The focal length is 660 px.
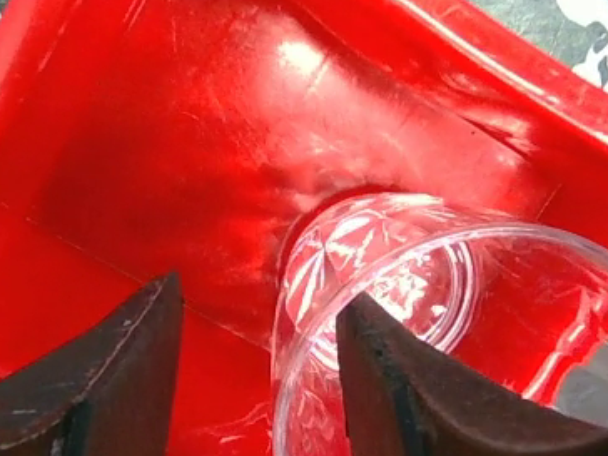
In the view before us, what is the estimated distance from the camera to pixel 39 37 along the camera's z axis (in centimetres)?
11.8

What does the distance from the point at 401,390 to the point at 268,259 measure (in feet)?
0.43

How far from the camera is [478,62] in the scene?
5.01 inches

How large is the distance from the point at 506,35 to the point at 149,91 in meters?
0.11

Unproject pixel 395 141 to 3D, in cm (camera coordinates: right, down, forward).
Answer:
(2.8, -2.7, 20.6)

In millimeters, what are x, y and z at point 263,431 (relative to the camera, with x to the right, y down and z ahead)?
(-11, 54, 175)

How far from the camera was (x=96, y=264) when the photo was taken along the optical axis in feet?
0.67

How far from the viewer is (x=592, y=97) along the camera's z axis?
0.13m

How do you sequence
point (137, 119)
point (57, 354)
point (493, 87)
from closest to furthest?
1. point (57, 354)
2. point (493, 87)
3. point (137, 119)

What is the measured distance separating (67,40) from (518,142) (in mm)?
128

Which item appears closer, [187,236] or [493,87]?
[493,87]

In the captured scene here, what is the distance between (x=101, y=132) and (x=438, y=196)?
0.11 m

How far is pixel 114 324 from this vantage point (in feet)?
0.36

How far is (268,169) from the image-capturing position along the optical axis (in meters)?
0.20

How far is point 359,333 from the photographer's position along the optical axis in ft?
0.36

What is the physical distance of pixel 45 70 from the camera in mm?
128

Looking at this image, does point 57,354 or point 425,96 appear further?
point 425,96

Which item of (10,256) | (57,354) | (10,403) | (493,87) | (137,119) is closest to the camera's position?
(10,403)

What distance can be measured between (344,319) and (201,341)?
3.63 inches

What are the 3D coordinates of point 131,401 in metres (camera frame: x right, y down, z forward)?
(-0.024, 0.024, 0.091)

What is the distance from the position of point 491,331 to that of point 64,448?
0.511 ft

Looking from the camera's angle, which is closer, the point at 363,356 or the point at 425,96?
the point at 363,356

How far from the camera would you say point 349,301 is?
0.13 metres
